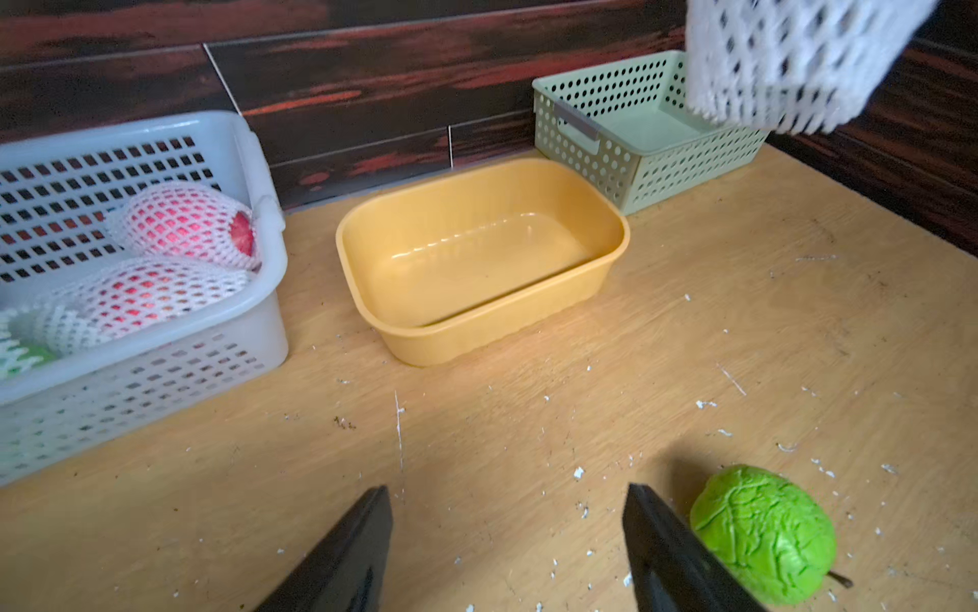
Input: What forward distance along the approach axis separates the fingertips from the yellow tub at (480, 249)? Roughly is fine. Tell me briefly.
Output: Something like 29 centimetres.
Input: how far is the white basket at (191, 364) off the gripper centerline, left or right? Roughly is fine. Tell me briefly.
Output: Best guess: 20 centimetres left.
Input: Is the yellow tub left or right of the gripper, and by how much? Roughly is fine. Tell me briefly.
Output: Probably 2 centimetres left.
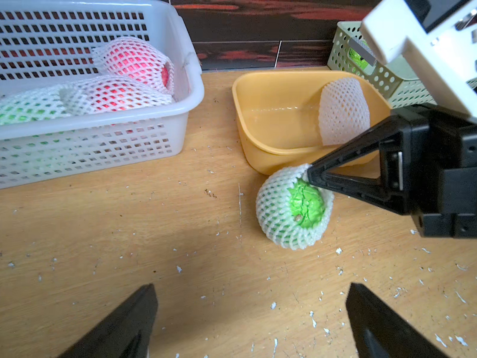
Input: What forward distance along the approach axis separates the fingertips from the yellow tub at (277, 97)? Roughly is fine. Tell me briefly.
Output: Something like 31 centimetres.
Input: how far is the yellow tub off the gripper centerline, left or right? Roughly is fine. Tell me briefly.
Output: Best guess: 5 centimetres right.
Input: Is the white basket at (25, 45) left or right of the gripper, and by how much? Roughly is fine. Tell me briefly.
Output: Probably 33 centimetres left.
